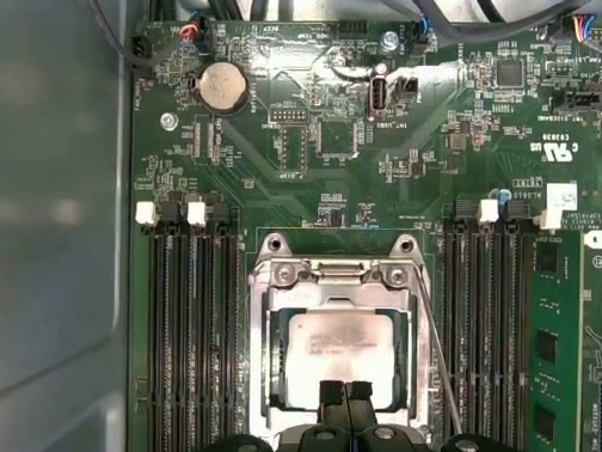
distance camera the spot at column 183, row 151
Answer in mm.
Estimated at 205 millimetres.
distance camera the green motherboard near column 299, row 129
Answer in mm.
Estimated at 202 millimetres.
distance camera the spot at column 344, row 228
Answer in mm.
Estimated at 201 millimetres.
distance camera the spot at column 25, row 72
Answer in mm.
Estimated at 137 millimetres.
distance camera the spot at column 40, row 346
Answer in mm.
Estimated at 147 millimetres.
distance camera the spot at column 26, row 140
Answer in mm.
Estimated at 139 millimetres.
